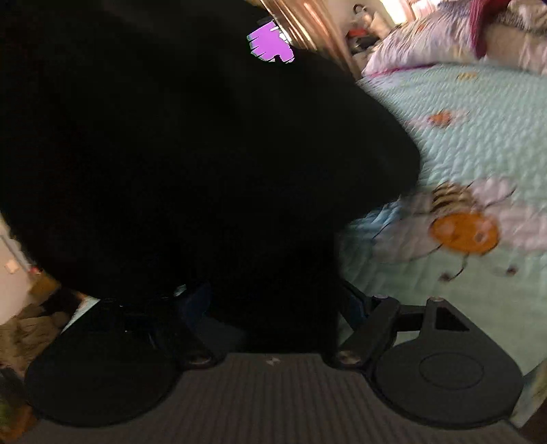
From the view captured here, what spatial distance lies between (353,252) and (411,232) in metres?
0.062

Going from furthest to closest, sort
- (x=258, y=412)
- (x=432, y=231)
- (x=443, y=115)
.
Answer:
(x=443, y=115), (x=432, y=231), (x=258, y=412)

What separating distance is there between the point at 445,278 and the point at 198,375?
18.2 cm

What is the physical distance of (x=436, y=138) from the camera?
0.323 metres

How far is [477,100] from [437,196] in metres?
0.338

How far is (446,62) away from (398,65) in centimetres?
43.4

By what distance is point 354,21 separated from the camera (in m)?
1.861

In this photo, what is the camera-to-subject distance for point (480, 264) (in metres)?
0.145

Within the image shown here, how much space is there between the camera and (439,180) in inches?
9.73

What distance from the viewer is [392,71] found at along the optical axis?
1156 millimetres

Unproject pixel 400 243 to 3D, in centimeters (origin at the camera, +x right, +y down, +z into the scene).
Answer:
(11.7, 1.9, 21.5)

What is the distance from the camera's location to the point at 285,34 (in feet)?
6.664

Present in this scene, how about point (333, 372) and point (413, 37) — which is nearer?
point (333, 372)

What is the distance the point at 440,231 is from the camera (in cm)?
19.5

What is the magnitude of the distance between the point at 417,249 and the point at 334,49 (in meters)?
2.530

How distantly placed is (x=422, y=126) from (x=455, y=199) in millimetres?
245

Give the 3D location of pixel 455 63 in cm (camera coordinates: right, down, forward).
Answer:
(67.7, -59.3, 62.8)

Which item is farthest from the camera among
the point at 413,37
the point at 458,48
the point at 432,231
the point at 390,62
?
the point at 390,62

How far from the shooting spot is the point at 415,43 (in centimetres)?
79.3

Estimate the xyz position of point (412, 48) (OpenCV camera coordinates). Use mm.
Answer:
(630, -785, 830)

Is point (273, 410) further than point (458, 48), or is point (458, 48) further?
point (458, 48)

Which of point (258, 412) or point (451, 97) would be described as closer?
point (258, 412)

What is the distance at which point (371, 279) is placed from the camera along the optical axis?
0.666ft
